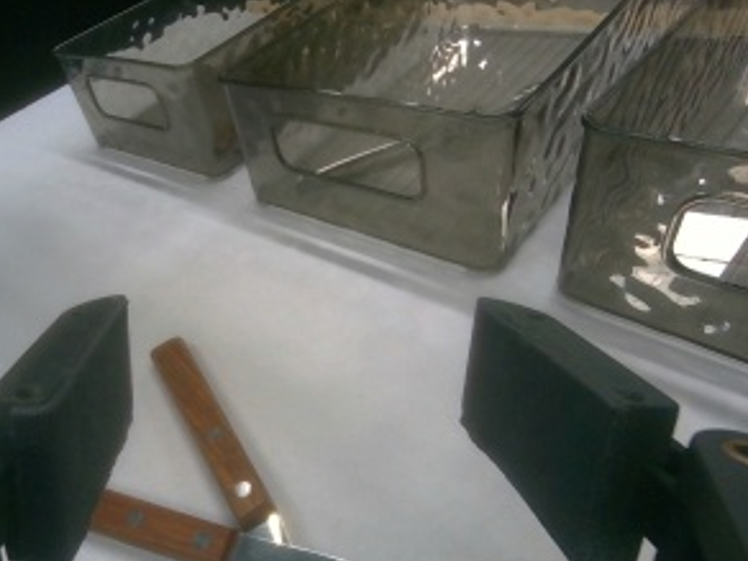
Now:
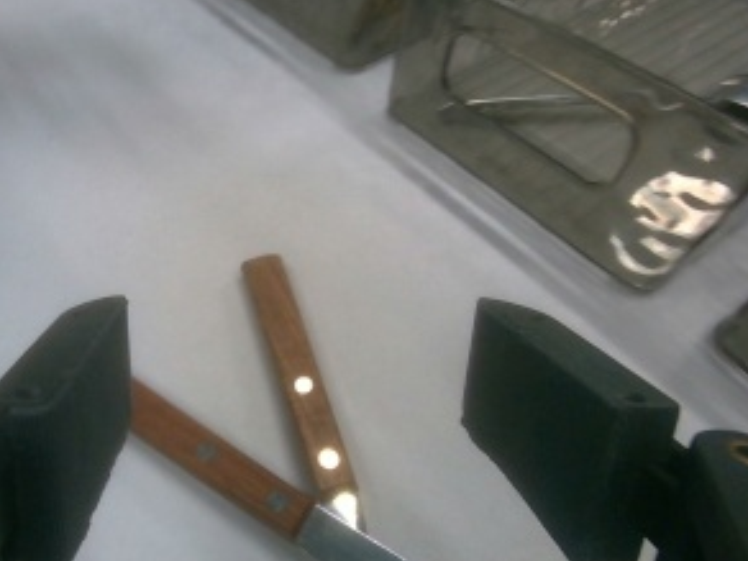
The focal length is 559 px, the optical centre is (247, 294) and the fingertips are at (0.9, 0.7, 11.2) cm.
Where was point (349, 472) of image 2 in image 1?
[265, 496]
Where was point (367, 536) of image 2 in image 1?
[291, 546]
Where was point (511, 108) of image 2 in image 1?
[355, 165]
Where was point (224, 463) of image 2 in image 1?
[152, 522]
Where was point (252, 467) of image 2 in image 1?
[176, 517]
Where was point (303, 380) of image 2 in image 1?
[213, 430]
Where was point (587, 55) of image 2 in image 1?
[388, 107]
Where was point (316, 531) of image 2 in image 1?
[243, 556]
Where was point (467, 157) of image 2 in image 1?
[327, 213]
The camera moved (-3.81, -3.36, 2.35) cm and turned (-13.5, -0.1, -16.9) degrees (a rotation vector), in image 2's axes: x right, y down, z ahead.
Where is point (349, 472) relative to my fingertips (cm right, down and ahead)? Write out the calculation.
Match in image 1: (265, 496)
Lens distortion: small
Corrected for the turn = (265, 496) rotated by (13.5, 0.1, 16.9) degrees = (227, 355)
Disparity in x = 227 - 349 = -122 px
Pixels from centre = 227 - 247 = -20 px
Depth = (focal length * move right - pixels from centre * move ahead) / disparity = (559 * (-3.81) - (-20) * 2.35) / (-122) = (-2129.79 - (-47)) / (-122) = -2082.79 / (-122) = 17.1 cm
Right of the camera = (x - centre x) * depth / focal length = (349 - 247) * 17.1 / 559 = 3.1 cm
Down from the camera = (y - centre y) * depth / focal length = (472 - 294) * 17.1 / 559 = 5.4 cm
From the fingertips = (right, down, depth) - fingertips = (3.1, 5.4, 17.1) - (0.9, 0.7, 11.2) = (2.2, 4.7, 5.9) cm
Would the fingertips close on that exact spot? no
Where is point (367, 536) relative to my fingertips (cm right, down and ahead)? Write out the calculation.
Match in image 1: (291, 546)
Lens distortion: small
Corrected for the turn = (291, 546) rotated by (13.5, 0.1, 16.9) degrees = (237, 404)
Disparity in y = 404 - 536 = -132 px
Pixels from centre = 404 - 294 = 110 px
Depth = (focal length * move down - pixels from centre * move ahead) / disparity = (559 * (-3.36) - 110 * 2.35) / (-132) = (-1878.24 - 258.5) / (-132) = -2136.74 / (-132) = 16.2 cm
Right of the camera = (x - centre x) * depth / focal length = (367 - 247) * 16.2 / 559 = 3.5 cm
Down from the camera = (y - centre y) * depth / focal length = (536 - 294) * 16.2 / 559 = 7.0 cm
From the fingertips = (right, down, depth) - fingertips = (3.5, 7.0, 16.2) - (0.9, 0.7, 11.2) = (2.6, 6.3, 5.0) cm
Would the fingertips close on that exact spot? no
